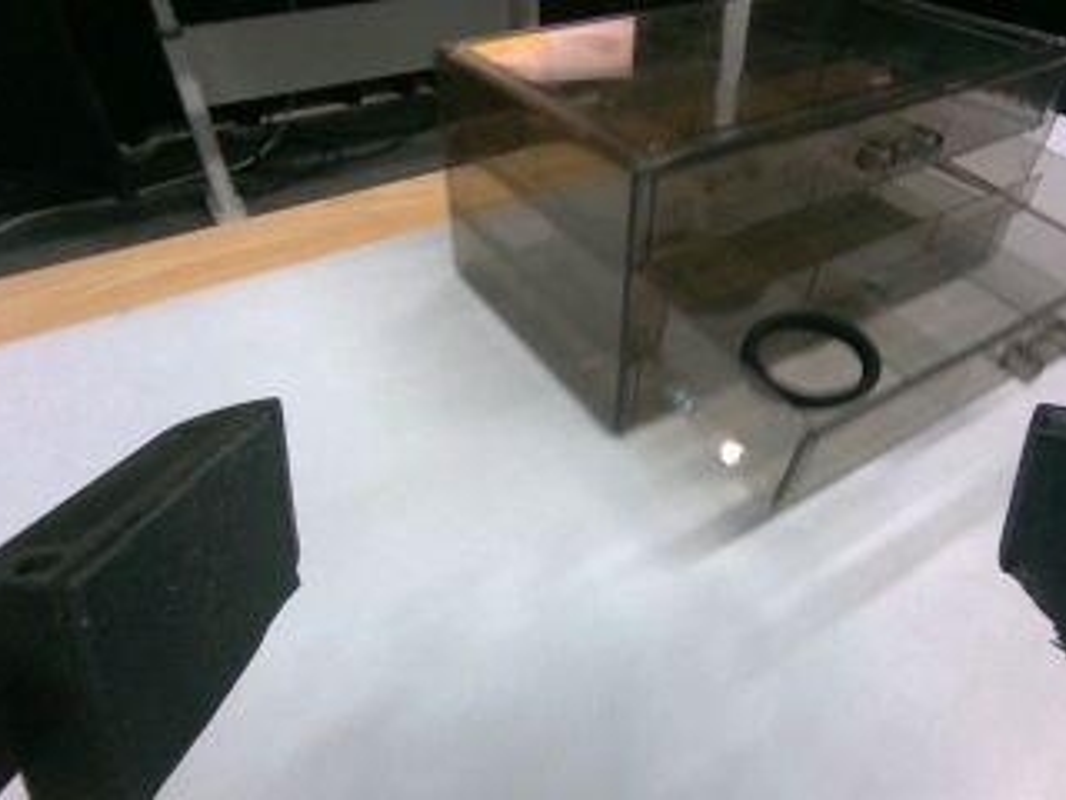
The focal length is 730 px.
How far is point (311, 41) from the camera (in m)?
1.554
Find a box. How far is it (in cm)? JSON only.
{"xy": [741, 151], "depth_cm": 22.1}
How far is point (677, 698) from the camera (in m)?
0.197
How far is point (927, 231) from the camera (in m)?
0.295
